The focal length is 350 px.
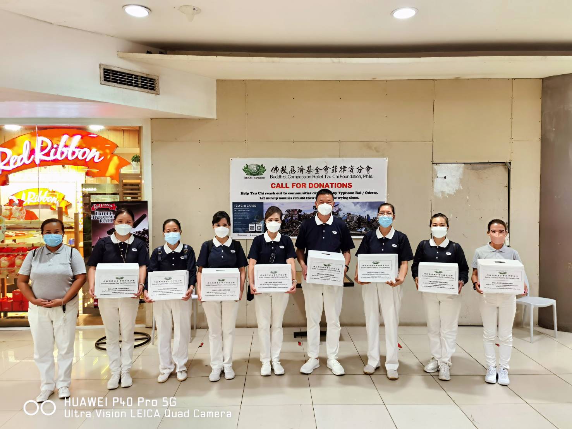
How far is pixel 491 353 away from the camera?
10.6 ft

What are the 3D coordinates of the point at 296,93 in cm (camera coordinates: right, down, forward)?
(14, -159, 459)

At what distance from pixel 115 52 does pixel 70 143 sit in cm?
159

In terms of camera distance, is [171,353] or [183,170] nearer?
[171,353]

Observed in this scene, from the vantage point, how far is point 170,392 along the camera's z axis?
305 cm

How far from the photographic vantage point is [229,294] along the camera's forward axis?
10.3ft

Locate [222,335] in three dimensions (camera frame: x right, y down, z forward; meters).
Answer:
(-0.61, 1.16, 3.36)

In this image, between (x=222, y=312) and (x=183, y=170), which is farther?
(x=183, y=170)

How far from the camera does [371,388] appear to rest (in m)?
3.10

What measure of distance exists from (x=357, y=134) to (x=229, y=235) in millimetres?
2150

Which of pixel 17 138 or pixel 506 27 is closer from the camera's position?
pixel 506 27

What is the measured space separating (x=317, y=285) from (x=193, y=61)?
2781 millimetres

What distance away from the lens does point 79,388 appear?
10.3 feet

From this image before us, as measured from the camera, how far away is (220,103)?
4.57 meters

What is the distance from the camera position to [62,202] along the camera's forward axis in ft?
15.3

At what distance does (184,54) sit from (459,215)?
4.02 m

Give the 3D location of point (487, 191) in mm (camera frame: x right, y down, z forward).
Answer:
(2669, -305, 4629)

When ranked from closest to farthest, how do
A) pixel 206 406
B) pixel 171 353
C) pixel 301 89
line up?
pixel 206 406 → pixel 171 353 → pixel 301 89

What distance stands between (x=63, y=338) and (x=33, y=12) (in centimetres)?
292

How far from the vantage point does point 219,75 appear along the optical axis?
4367mm

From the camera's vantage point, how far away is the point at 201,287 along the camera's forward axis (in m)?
3.12

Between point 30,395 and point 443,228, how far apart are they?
397 cm

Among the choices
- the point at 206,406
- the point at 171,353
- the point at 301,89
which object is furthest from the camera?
the point at 301,89
